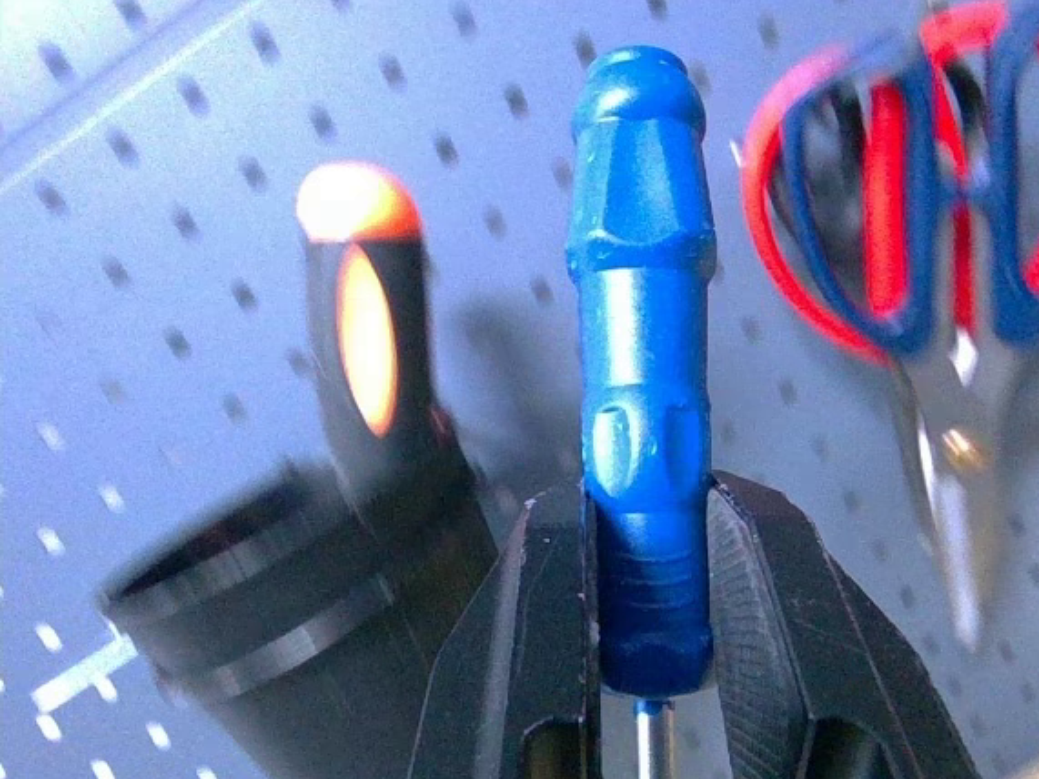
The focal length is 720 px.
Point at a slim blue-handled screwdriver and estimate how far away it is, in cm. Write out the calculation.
Location: (641, 246)
Edges: (585, 458), (708, 458)
Apparent size = 708 - 585 = 123 px
Physical size ≈ 1.6 cm
Depth = focal length * physical size / apparent size = 720 * 1.6 / 123 = 9.4 cm
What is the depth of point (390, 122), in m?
0.196
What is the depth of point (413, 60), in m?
0.192
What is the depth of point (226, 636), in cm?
13.4
